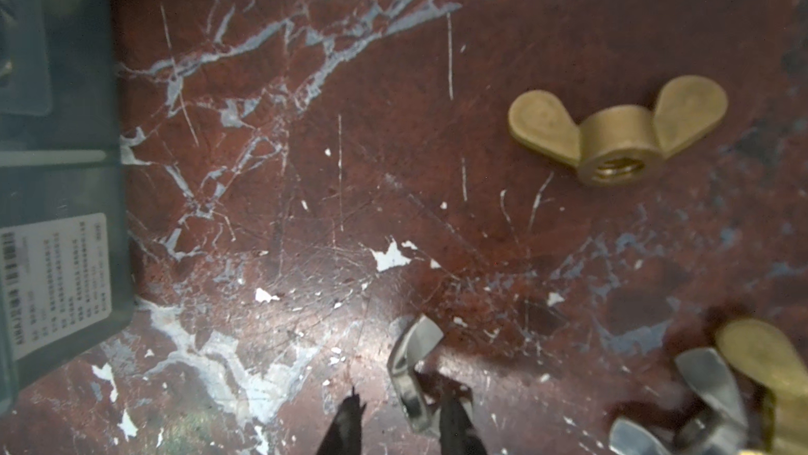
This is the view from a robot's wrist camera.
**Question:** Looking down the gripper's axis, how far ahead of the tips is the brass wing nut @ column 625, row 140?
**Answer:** Around 16 millimeters.

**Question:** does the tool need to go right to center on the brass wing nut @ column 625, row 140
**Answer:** Yes.

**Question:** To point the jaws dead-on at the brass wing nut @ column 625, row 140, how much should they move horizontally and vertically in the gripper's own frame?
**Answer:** 53 millimeters right and 65 millimeters up.

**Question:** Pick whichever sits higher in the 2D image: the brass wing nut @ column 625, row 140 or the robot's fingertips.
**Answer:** The brass wing nut @ column 625, row 140.

